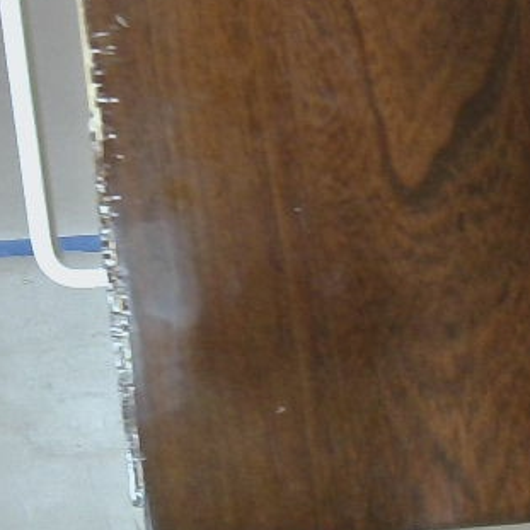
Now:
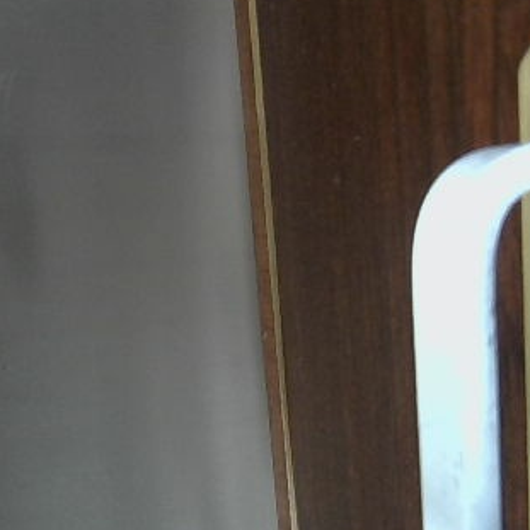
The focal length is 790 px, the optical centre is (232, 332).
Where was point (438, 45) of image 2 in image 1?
out of view
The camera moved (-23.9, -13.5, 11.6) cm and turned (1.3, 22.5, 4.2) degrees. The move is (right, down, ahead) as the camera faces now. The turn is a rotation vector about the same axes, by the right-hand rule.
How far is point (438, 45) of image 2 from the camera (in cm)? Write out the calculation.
In image 1: out of view, so can't triangulate
Depth ≈ 17.3 cm
